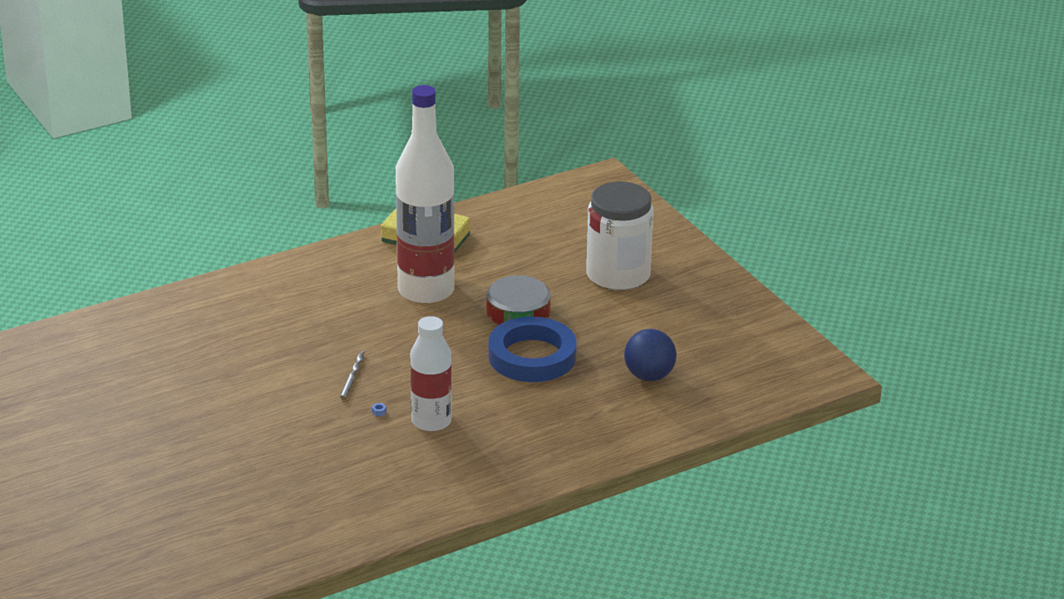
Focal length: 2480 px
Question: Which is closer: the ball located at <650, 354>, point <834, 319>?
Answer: The ball located at <650, 354>.

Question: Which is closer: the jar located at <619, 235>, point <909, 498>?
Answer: The jar located at <619, 235>.

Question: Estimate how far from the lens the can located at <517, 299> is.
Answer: 3.25 m.

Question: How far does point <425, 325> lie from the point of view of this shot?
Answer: 3.00 m.

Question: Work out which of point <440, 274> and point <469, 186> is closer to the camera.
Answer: Point <440, 274>.

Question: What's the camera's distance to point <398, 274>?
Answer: 3.31 m.

